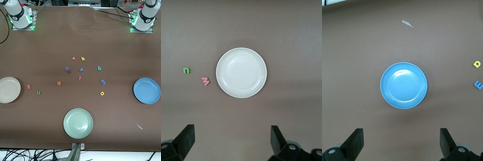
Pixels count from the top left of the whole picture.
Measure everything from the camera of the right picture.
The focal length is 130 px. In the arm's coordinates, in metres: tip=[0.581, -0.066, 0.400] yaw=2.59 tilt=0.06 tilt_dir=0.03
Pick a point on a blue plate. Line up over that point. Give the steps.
Blue plate: at (404, 85)
Going straight down, the gripper lands at: (412, 85)
Offset right in the picture ≈ -0.036 m
Offset up in the picture ≈ -0.002 m
Picture right, in the arm's axes = (cos(yaw), sin(yaw)) = (cos(2.59), sin(2.59)) = (-0.852, 0.524)
Picture up, in the arm's axes = (-sin(yaw), cos(yaw)) = (-0.524, -0.852)
Move = offset right × picture right + offset up × picture up = -0.036 × (-0.852, 0.524) + (-0.002) × (-0.524, -0.852) = (0.032, -0.017) m
New position = tip + move = (0.581, -0.066) + (0.032, -0.017) = (0.613, -0.083) m
Length of the move = √(0.032² + (-0.017)²) = 0.036 m
Lined up before the move (within 0.02 m)? 0.036 ≥ 0.02, so no
